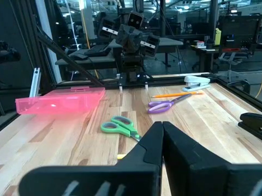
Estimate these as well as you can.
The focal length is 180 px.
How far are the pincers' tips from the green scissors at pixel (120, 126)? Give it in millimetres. Roughly 356 millimeters
